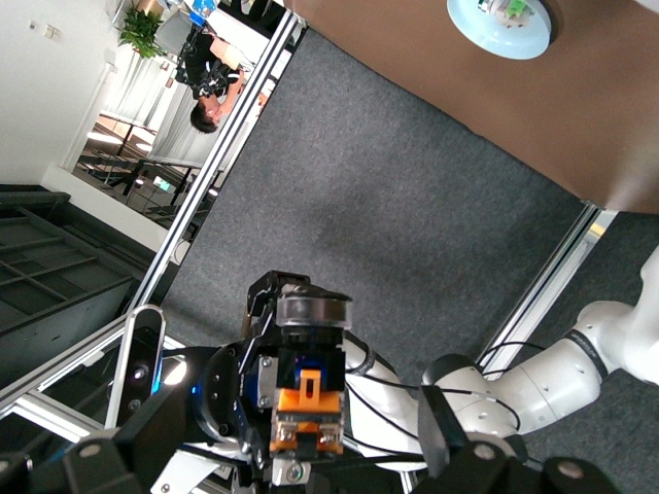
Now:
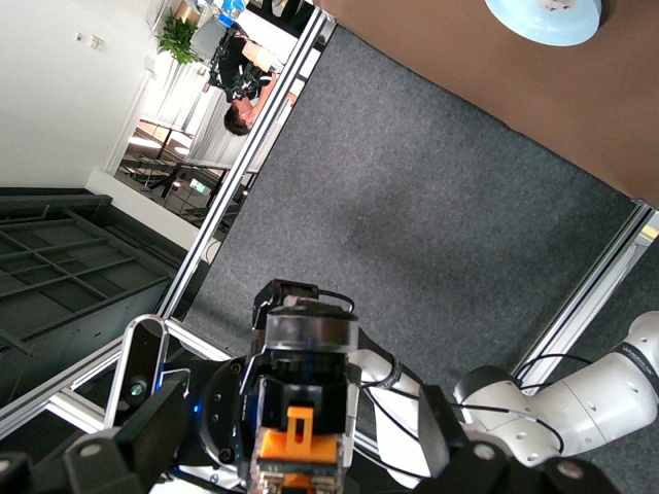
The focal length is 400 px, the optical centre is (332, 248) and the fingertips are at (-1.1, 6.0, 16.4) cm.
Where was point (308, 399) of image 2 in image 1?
[315, 364]
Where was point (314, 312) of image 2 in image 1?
[316, 294]
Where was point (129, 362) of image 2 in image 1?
[132, 350]
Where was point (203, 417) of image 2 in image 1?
[203, 396]
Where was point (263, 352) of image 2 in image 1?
[262, 334]
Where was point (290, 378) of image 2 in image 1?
[299, 348]
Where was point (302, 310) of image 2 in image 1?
[306, 293]
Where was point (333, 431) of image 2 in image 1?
[336, 389]
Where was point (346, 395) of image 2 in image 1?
[344, 362]
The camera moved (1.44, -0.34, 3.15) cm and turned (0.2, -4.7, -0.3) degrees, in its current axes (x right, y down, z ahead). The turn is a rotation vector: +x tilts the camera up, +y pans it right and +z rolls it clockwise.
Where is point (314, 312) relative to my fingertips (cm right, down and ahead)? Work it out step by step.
In image 1: (316, 294)
Lens distortion: small
Corrected for the turn = (316, 294) rotated by (-0.2, 4.7, 0.3) degrees = (349, 295)
Parallax in x = 349 - 314 = 35 px
Pixels from centre = 349 - 332 = 17 px
Depth = (focal length * move right - pixels from centre * move ahead) / parallax = (400 * 1.44 - 17 * 3.15) / 35 = (576 - 53.55) / 35 = 522.45 / 35 = 14.9 cm
Right of the camera = (x - centre x) * depth / focal length = (314 - 332) * 14.9 / 400 = -0.7 cm
Down from the camera = (y - centre y) * depth / focal length = (312 - 248) * 14.9 / 400 = 2.4 cm
From the fingertips = (right, down, depth) - fingertips = (-0.7, 2.4, 14.9) - (-1.1, 6.0, 16.4) = (0.4, -3.6, -1.5) cm
Between the fingers? no
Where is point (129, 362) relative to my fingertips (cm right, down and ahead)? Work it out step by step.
In image 1: (132, 350)
Lens distortion: small
Corrected for the turn = (132, 350) rotated by (-0.2, 4.7, 0.3) degrees = (171, 347)
Parallax in x = 171 - 129 = 42 px
Pixels from centre = 171 - 332 = -161 px
Depth = (focal length * move right - pixels from centre * move ahead) / parallax = (400 * 1.44 - (-161) * 3.15) / 42 = (576 - (-507.15)) / 42 = 1083.15 / 42 = 25.8 cm
Right of the camera ~ -13.3 cm
Down from the camera ~ 7.4 cm
From the fingertips = (right, down, depth) - fingertips = (-13.3, 7.4, 25.8) - (-1.1, 6.0, 16.4) = (-12.2, 1.4, 9.4) cm
Between the fingers? no
